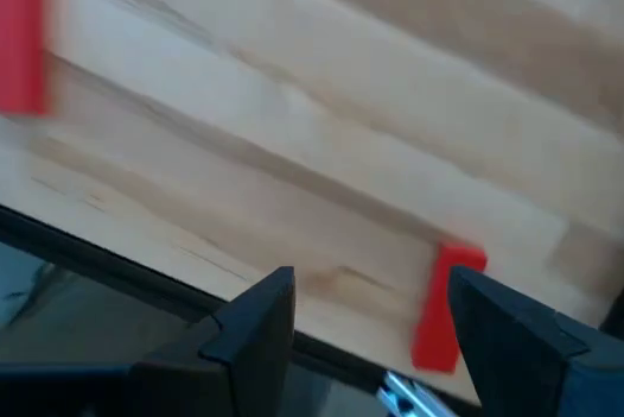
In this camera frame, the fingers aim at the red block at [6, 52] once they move up.
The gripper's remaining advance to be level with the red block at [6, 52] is 4.8 inches.
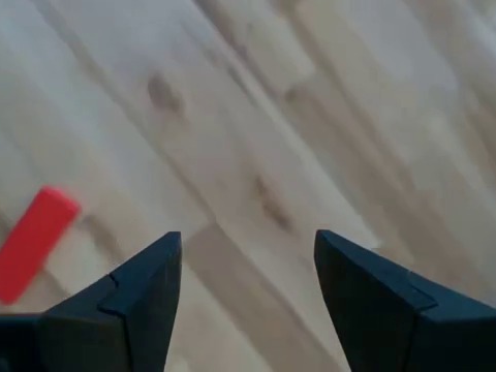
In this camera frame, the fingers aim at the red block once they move down.
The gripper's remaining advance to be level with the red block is 4.6 inches.
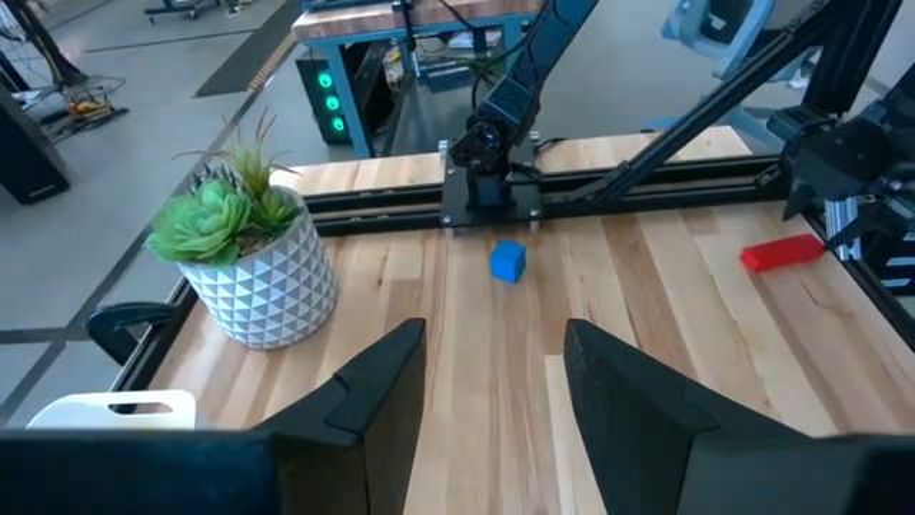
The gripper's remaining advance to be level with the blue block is 15.1 inches.
